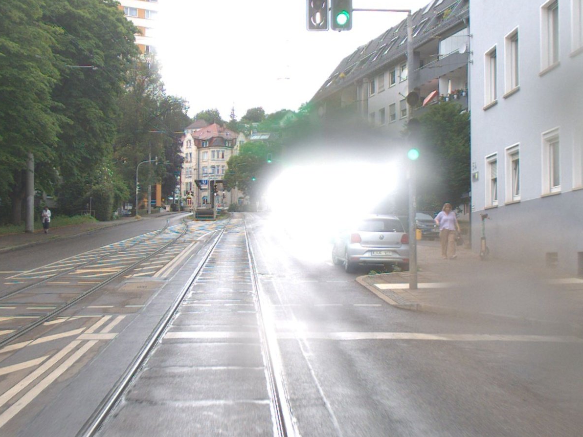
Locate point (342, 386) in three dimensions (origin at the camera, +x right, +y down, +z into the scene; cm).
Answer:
(48, 151, 750)

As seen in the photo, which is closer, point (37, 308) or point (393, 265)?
point (37, 308)

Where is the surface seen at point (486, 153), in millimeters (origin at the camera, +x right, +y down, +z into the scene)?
(5870, -1877, 24096)

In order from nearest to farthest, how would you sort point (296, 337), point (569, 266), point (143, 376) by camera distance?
point (143, 376)
point (296, 337)
point (569, 266)

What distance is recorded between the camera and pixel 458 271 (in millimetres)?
20188

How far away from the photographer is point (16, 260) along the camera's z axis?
28.0 m

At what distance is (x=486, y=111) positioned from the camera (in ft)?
78.7

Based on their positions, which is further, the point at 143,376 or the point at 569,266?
the point at 569,266

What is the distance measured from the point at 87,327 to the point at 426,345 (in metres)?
4.99

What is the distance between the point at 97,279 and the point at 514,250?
437 inches

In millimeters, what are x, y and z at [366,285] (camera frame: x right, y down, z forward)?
(1634, 1396, 17273)

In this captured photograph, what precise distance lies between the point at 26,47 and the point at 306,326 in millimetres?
31220

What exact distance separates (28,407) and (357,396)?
9.59 ft

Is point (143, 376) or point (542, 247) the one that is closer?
point (143, 376)

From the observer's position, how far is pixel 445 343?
10.2 metres

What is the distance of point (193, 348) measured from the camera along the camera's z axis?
383 inches

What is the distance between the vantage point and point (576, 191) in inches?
695

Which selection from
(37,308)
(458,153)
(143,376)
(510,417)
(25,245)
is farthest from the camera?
(458,153)

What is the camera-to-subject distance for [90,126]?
152 feet

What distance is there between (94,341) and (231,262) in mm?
14254

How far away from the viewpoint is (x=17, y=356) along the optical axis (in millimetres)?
9453

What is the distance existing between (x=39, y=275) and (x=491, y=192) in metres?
13.3

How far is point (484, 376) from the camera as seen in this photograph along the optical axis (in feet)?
26.8
